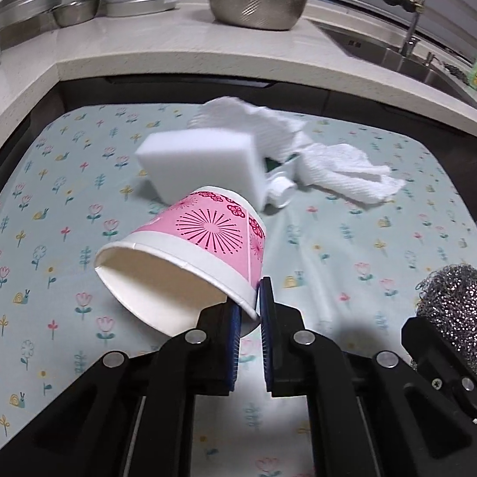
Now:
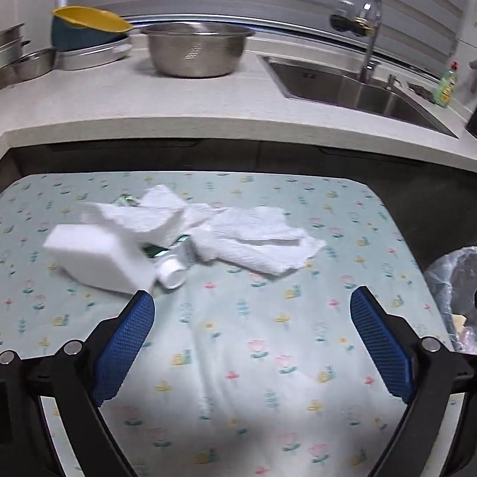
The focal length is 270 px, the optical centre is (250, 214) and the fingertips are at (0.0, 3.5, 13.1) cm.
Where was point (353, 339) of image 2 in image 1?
[436, 269]
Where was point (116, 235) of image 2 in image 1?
[249, 134]
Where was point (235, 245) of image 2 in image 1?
[334, 172]
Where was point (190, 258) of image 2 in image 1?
[293, 181]
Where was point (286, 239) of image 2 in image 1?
[373, 174]
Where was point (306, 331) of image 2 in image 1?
[400, 258]
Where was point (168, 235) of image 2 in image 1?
[284, 149]
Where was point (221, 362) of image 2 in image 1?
[332, 283]
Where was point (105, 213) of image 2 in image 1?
[244, 108]
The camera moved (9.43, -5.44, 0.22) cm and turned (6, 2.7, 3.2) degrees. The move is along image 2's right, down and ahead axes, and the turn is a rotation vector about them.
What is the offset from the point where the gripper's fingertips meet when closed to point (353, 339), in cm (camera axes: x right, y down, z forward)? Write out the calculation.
Same point in image 1: (436, 269)
Lens distortion: too large to triangulate
Estimated depth ~ 24.8 cm
Right of the camera ~ 10.9 cm
Down from the camera ~ 13.2 cm
Offset = (right, down, depth) - fingertips = (10.9, 13.2, 24.8) - (0.0, 3.5, 13.1) = (10.9, 9.7, 11.7) cm
Between the fingers? no
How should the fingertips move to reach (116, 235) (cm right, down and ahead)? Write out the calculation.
Same point in image 1: (249, 134)
Lens distortion: too large to triangulate
Estimated depth ~ 19.4 cm
Right of the camera ~ -10.5 cm
Down from the camera ~ 1.6 cm
Offset = (right, down, depth) - fingertips = (-10.5, 1.6, 19.4) - (0.0, 3.5, 13.1) = (-10.5, -1.9, 6.3) cm
Between the fingers? no
